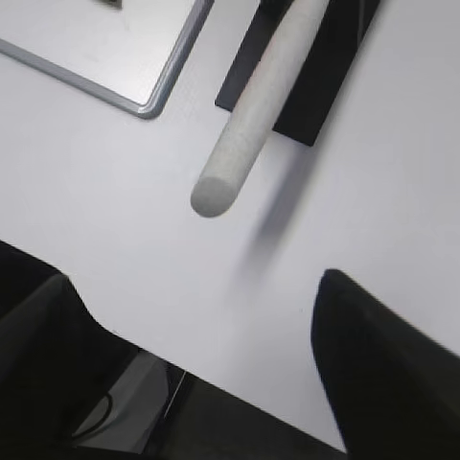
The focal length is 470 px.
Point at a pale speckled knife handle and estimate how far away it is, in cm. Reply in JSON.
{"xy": [262, 101], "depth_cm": 19.5}
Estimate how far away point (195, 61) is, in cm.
35.2
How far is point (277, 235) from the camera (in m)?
0.342
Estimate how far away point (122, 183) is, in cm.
35.2
